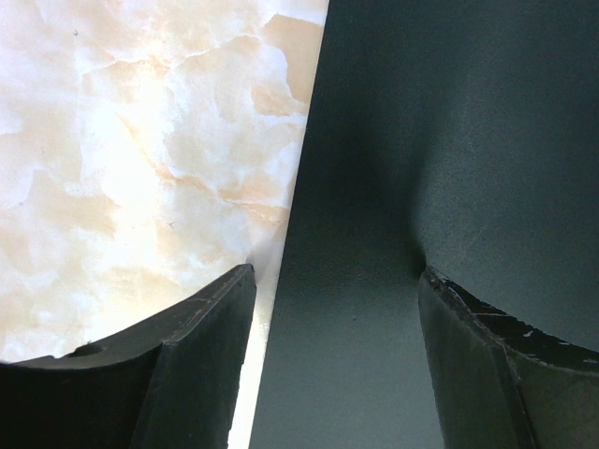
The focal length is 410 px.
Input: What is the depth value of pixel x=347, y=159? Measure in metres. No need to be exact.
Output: 0.14 m.
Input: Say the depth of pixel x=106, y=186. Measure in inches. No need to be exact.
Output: 6 in.
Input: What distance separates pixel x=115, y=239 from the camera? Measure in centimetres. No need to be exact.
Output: 15 cm.
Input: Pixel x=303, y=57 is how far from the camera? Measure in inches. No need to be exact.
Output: 5 in.
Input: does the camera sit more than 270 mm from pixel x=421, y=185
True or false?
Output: False.
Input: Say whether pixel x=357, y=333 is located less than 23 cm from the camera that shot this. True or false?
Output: True.
